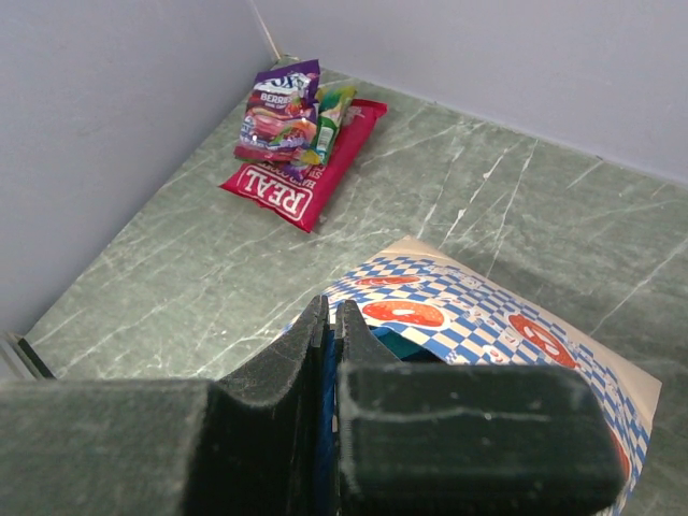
distance to the spot at pixel 278,311 minus distance to the spot at pixel 514,491: 0.56 meters.
the spot at pixel 335,53 z-depth: 0.77 meters.
the spot at pixel 507,234 camera depth: 0.57 meters.
